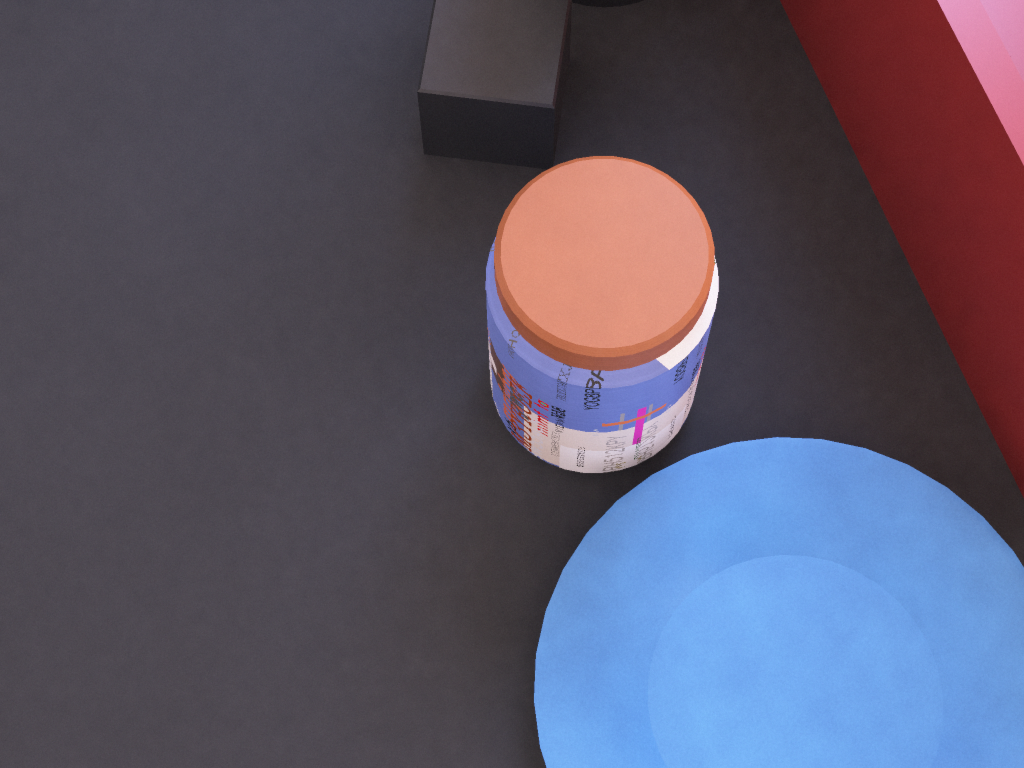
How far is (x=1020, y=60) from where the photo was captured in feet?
2.260

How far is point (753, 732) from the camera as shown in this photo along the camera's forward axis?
0.602 m

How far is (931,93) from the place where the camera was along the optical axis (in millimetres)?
591

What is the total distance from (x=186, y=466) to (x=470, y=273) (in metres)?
0.120

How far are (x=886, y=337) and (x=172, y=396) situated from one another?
0.816ft

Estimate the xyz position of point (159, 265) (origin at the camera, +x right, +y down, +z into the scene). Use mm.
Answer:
(-125, -42, 665)

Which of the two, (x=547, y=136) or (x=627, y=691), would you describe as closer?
(x=627, y=691)

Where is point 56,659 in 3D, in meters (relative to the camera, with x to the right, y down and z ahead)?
(-0.149, 0.090, 0.616)

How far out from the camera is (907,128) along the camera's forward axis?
621mm

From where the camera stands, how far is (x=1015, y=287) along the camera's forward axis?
57.9cm

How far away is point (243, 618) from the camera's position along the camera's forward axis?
62.0 cm

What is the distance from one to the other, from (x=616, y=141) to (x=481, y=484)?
139 mm

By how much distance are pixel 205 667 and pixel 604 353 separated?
0.179m

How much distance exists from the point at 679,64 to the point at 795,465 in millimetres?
165

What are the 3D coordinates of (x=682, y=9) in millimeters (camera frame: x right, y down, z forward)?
(64, -140, 701)

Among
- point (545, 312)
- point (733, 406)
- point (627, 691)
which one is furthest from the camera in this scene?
point (733, 406)

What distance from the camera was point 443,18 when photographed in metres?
0.646

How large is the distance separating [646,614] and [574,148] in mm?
176

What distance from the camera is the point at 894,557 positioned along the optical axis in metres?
0.617

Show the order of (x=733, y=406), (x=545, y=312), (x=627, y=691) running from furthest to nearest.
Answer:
(x=733, y=406) > (x=627, y=691) > (x=545, y=312)

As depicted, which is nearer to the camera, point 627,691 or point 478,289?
point 627,691

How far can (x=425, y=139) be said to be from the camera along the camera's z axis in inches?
26.31
